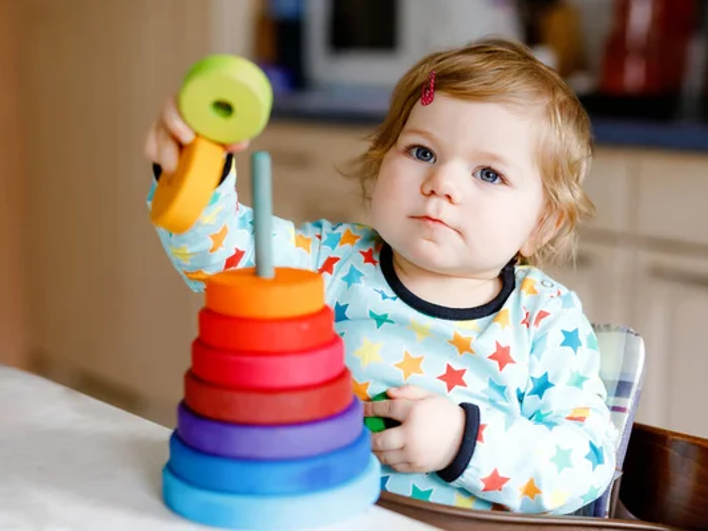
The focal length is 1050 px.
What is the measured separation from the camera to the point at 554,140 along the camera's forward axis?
3.29 feet

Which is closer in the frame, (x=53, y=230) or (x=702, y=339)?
(x=702, y=339)

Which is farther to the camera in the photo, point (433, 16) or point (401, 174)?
point (433, 16)

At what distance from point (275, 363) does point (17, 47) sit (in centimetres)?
313

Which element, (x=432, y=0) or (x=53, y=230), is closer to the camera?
(x=432, y=0)

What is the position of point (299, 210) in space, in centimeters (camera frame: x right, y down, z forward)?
(-14, -14, 274)

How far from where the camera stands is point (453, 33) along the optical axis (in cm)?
288

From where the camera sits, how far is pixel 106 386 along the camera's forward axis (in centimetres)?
344

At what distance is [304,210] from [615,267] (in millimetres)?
887

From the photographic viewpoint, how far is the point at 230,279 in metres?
0.61

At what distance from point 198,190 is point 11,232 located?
10.2ft

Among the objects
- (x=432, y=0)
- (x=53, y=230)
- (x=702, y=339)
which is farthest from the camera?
(x=53, y=230)

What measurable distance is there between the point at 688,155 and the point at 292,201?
108 cm

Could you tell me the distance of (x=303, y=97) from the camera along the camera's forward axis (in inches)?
115

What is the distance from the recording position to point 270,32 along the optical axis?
10.2 ft

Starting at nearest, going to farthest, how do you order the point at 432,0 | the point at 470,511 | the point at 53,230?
the point at 470,511 → the point at 432,0 → the point at 53,230

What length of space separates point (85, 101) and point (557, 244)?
2.39 m

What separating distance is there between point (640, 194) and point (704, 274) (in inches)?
8.0

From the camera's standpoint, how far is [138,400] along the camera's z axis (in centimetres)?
333

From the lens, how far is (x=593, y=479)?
2.82 feet

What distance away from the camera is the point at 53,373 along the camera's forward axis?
361 cm

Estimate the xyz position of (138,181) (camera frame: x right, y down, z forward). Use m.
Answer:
(-0.64, -0.25, 3.12)

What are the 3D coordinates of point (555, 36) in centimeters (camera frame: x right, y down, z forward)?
(54, -62, 282)
